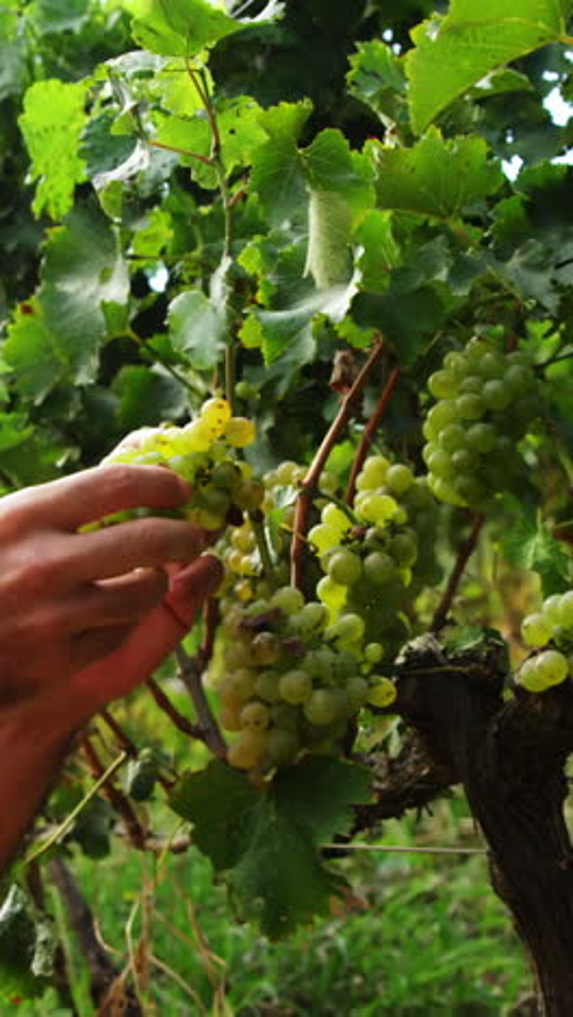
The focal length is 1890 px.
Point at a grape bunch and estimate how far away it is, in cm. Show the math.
Position in the image: (324, 620)
Edges: (246, 768), (389, 461)
Span in the image = sqrt((389 - 246)^2 + (768 - 461)^2) = 339 px
Actual span: about 18.1 cm
Distance = focal length * actual span / span in the image = 1890 * 18.1 / 339 = 100.9 cm
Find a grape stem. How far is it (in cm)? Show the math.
Position in the image: (322, 461)
Edges: (291, 583), (378, 337)
Span in the image = sqrt((378 - 291)^2 + (583 - 337)^2) = 261 px
Actual span: about 14.5 cm
Distance = focal length * actual span / span in the image = 1890 * 14.5 / 261 = 105.0 cm
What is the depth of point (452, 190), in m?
1.03
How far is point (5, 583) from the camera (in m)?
0.86
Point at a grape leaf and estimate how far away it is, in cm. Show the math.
Position in the image: (274, 835)
Edges: (172, 807), (344, 831)
Span in the image = sqrt((344 - 172)^2 + (831 - 807)^2) = 174 px
Actual span: about 9.3 cm
Distance = focal length * actual span / span in the image = 1890 * 9.3 / 174 = 101.0 cm
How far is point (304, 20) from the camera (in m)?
1.29
